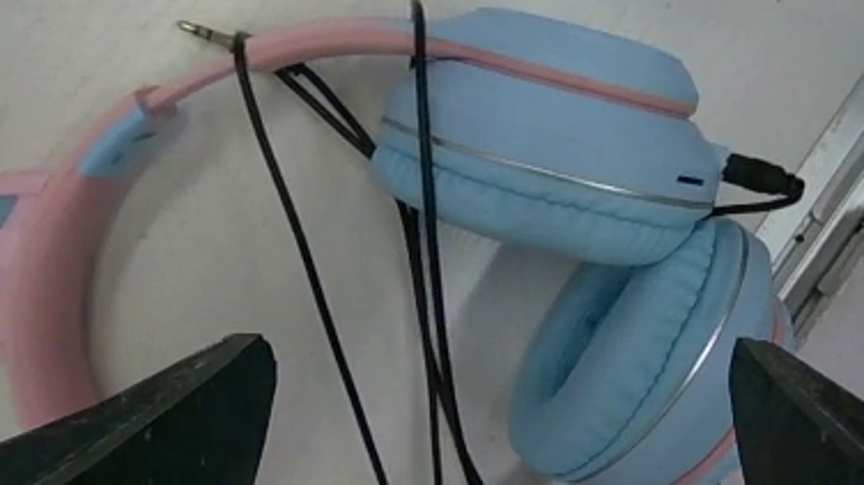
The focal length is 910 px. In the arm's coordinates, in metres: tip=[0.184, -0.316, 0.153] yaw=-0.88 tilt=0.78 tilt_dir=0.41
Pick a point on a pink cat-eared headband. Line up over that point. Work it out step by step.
Pink cat-eared headband: pixel (67, 240)
Where the gripper would land: (399, 252)
Offset right in the picture ≈ -0.090 m
Offset up in the picture ≈ 0.009 m
Picture right, in the arm's axes = (cos(yaw), sin(yaw)) = (cos(-0.88), sin(-0.88)) = (0.637, -0.771)
Picture up, in the arm's axes = (-sin(yaw), cos(yaw)) = (0.771, 0.637)
Move = offset right × picture right + offset up × picture up = -0.090 × (0.637, -0.771) + 0.009 × (0.771, 0.637) = (-0.050, 0.075) m
Target = tip + move = (0.184, -0.316) + (-0.050, 0.075) = (0.134, -0.241) m
Distance to move = √((-0.050)² + 0.075²) = 0.090 m
Lined up before the move (within 0.02 m)? 0.090 ≥ 0.02, so no
